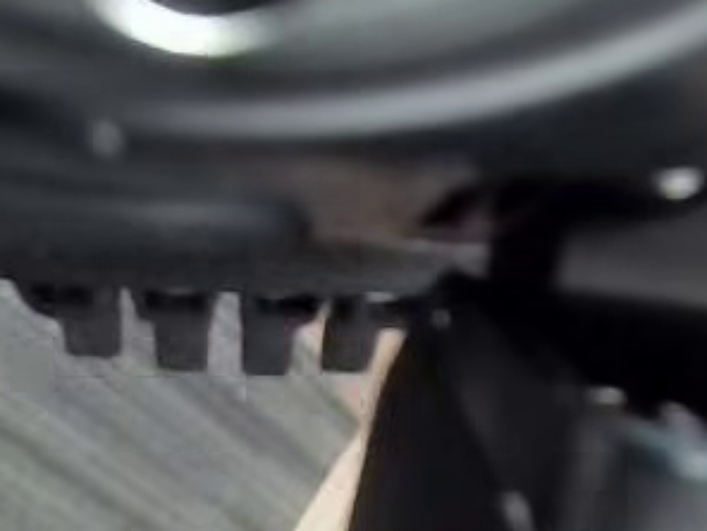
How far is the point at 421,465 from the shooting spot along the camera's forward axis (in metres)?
0.061

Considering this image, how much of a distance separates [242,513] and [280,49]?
0.661 meters

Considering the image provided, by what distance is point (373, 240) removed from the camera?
0.200 ft

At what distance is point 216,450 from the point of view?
2.056 ft

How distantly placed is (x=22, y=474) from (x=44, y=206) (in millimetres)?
556

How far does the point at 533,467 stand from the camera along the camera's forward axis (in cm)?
5.1

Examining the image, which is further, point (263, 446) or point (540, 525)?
point (263, 446)

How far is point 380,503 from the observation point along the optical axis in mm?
67

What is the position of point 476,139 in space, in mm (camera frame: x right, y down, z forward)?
(8, -8, 52)

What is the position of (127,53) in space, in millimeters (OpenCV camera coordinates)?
(-14, -13, 46)

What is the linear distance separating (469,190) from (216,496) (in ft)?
2.069

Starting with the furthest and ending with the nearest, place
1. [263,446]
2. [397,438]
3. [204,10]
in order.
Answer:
[263,446] → [397,438] → [204,10]

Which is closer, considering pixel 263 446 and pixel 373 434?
pixel 373 434

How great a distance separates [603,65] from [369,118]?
14mm

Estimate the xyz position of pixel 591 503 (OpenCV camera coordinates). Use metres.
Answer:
(0.015, 0.016, 0.048)

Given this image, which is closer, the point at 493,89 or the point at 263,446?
the point at 493,89

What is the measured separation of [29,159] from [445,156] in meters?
0.029

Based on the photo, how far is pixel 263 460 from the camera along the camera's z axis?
65.9 centimetres

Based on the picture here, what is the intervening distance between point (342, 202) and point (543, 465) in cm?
2.4

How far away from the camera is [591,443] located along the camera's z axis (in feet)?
0.157

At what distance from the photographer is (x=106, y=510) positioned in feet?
1.864

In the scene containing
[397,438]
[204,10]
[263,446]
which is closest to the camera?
[204,10]

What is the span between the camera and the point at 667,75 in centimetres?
5.0
